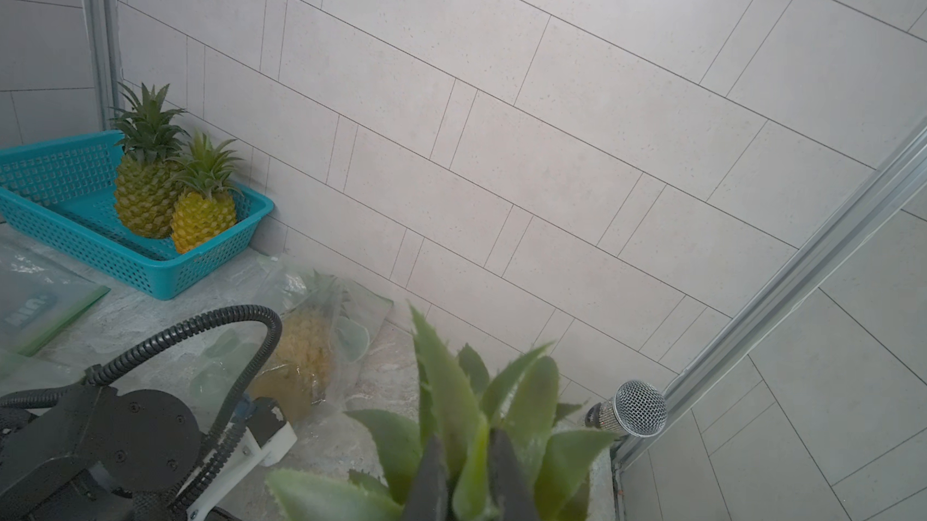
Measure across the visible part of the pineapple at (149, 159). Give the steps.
Actual size ≈ 23.8 cm
Opposite edges: (149, 237), (150, 88)
Size in pixels = √((150 − 149)² + (237 − 88)²) = 149 px
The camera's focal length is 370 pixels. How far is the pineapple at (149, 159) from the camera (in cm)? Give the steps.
Depth = focal length × actual size ÷ size in pixels = 370 × 23.8 ÷ 149 = 59.1 cm
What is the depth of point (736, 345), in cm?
57.2
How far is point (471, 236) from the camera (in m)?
0.65
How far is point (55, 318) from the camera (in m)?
0.51
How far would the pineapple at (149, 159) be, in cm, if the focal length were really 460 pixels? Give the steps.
Depth = focal length × actual size ÷ size in pixels = 460 × 23.8 ÷ 149 = 73.5 cm
